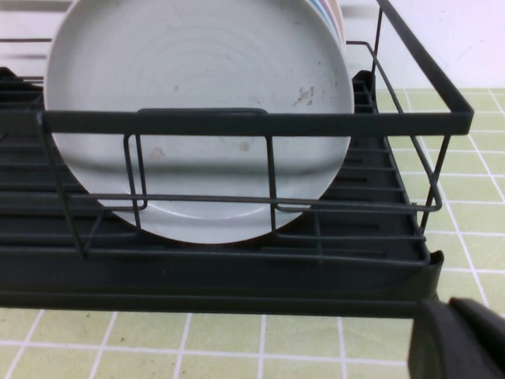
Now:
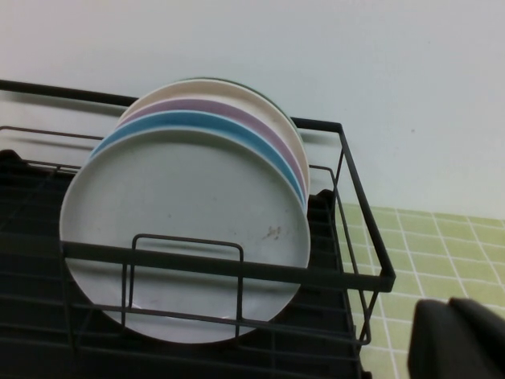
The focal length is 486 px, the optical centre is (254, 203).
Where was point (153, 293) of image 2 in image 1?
[171, 189]
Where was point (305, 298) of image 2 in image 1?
[350, 184]
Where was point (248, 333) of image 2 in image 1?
[287, 225]
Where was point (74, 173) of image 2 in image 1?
hidden
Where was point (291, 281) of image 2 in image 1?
[333, 134]
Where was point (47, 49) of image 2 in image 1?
out of view
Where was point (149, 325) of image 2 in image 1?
[171, 226]
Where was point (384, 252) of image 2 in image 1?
[452, 87]
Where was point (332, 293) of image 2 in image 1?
[382, 174]
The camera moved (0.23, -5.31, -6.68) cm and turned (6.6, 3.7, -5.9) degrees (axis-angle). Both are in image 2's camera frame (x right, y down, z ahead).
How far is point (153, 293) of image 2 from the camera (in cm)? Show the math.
In image 1: (171, 189)
Lens distortion: small
With the camera's turn undone = (171, 189) rotated by (-6.6, -3.7, 5.9) degrees = (137, 235)
Parallax in y = 235 - 293 = -58 px
Pixels from centre = 235 - 203 = 32 px
Depth = (focal length * move down - pixels from centre * move ahead) / parallax = (486 * (-5.31) - 32 * (-6.68)) / (-58) = (-2580.66 - (-213.76)) / (-58) = -2366.9 / (-58) = 40.8 cm
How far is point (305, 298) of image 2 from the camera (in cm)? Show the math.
In image 1: (350, 184)
Lens distortion: small
With the camera's turn undone = (350, 184) rotated by (-6.6, -3.7, 5.9) degrees = (317, 248)
Parallax in y = 248 - 298 = -50 px
Pixels from centre = 248 - 203 = 45 px
Depth = (focal length * move down - pixels from centre * move ahead) / parallax = (486 * (-5.31) - 45 * (-6.68)) / (-50) = (-2580.66 - (-300.6)) / (-50) = -2280.06 / (-50) = 45.6 cm
